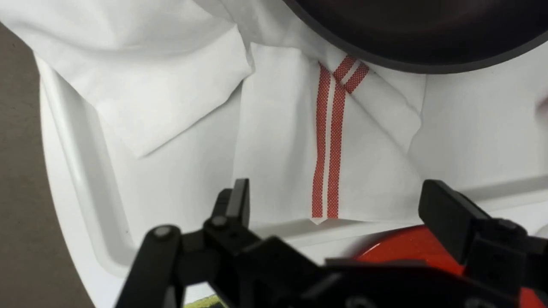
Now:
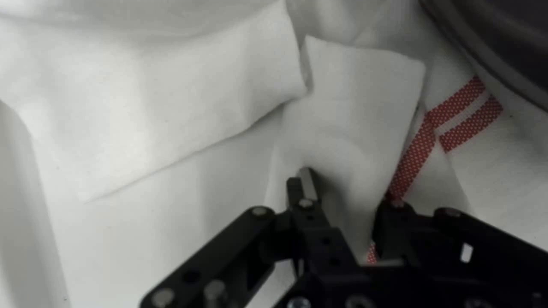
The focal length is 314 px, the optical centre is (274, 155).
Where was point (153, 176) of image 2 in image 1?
[177, 138]
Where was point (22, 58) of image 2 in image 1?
[101, 74]
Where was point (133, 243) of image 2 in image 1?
[168, 185]
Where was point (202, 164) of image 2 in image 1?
[206, 127]
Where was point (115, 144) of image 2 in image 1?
[154, 119]
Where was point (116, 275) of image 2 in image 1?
[159, 208]
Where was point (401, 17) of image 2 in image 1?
[304, 26]
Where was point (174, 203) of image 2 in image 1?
[191, 155]
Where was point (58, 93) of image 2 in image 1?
[120, 92]
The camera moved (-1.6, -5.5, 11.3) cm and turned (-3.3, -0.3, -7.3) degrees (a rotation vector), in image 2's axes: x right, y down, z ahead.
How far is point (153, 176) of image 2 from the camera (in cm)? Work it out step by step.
In image 1: (177, 138)
Lens distortion: small
Without the rotation = (177, 138) rotated by (3.3, 0.3, 7.3) degrees = (182, 108)
Parallax in y = 108 - 176 = -68 px
Pixels from centre = 108 - 155 = -47 px
Depth = (focal length × move down - pixels from centre × move ahead) / parallax = (314 × (-5.5) - (-47) × 11.3) / (-68) = (-1727 - (-531.1)) / (-68) = -1195.9 / (-68) = 17.6 cm
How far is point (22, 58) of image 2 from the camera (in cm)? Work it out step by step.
In image 1: (101, 74)
Lens distortion: small
Without the rotation = (101, 74) rotated by (3.3, 0.3, 7.3) degrees = (113, 33)
Parallax in x = 113 - 22 = 91 px
Pixels from centre = 113 - 274 = -161 px
Depth = (focal length × move right - pixels from centre × move ahead) / parallax = (314 × (-1.6) - (-161) × 11.3) / 91 = (-502.4 - (-1819.3)) / 91 = 1316.9 / 91 = 14.5 cm
